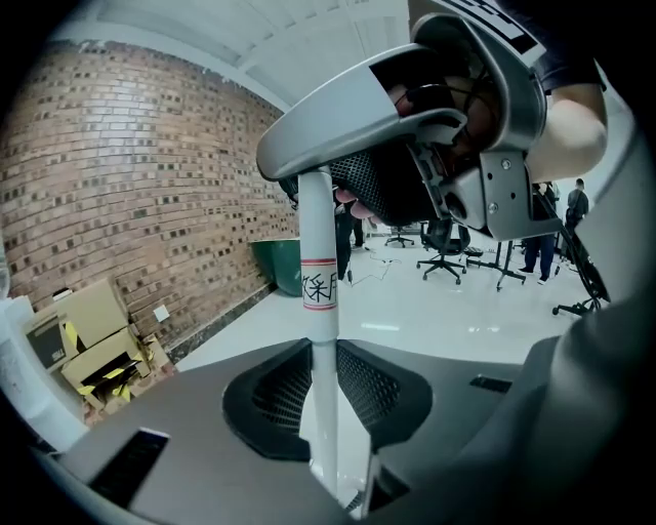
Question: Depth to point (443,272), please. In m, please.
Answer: 1.68 m.

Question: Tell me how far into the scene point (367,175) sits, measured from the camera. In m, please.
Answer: 0.12 m.

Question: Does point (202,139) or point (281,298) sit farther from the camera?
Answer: Point (281,298).

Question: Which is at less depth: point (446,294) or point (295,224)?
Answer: Point (446,294).

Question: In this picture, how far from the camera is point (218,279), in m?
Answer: 1.19 m.

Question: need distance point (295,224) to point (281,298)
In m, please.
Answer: 1.17 m.

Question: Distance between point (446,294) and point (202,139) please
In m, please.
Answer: 2.61 m.

